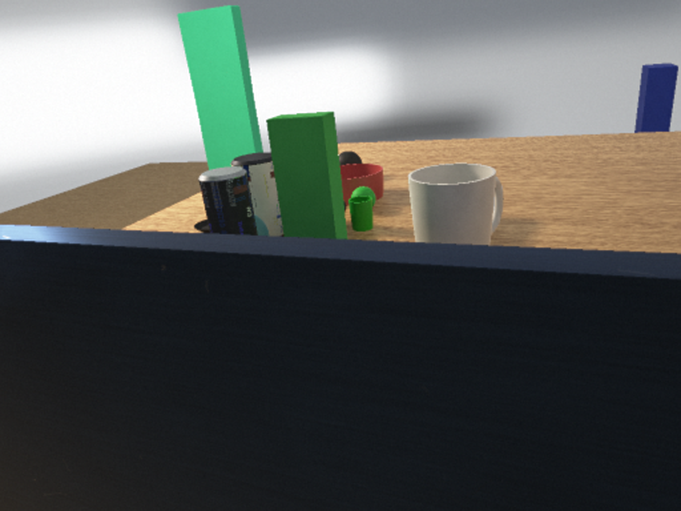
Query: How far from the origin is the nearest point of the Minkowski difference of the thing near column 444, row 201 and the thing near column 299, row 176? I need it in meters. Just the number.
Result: 0.072
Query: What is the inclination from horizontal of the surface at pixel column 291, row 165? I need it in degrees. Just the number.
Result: 90
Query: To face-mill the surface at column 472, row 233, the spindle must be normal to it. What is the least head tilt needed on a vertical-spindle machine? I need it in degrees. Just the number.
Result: 86
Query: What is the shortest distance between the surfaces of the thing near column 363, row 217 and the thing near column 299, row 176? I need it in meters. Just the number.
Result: 0.164
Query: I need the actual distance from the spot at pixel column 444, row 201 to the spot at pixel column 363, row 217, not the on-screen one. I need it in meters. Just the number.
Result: 0.225
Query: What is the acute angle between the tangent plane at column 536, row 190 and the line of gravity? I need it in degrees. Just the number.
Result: 90
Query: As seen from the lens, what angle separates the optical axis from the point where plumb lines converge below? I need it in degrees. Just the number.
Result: 68
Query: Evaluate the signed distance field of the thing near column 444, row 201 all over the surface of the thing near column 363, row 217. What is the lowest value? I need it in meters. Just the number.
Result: 0.138
